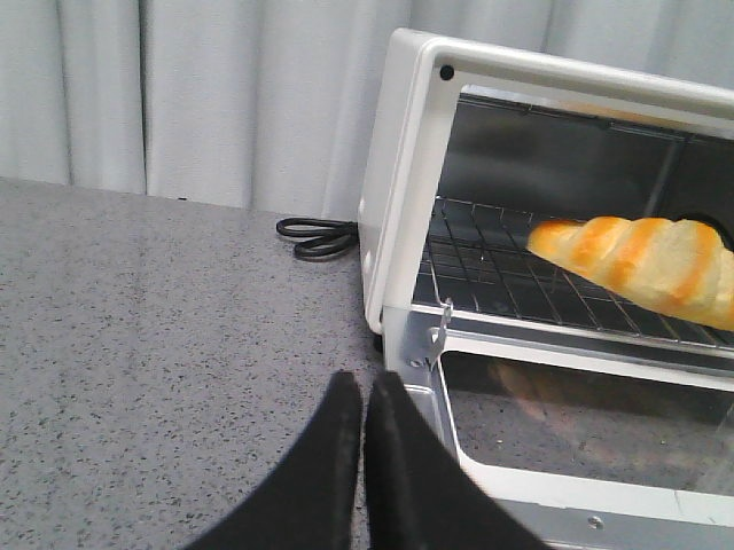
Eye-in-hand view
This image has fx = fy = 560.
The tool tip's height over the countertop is 14 cm.
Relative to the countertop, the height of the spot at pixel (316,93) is 13 cm.
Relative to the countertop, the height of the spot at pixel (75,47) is 14 cm.
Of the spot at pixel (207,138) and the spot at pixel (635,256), the spot at pixel (635,256) is higher.
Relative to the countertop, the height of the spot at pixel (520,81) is 19 cm.
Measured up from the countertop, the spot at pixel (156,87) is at 12 cm.
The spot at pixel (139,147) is 5 cm above the countertop.
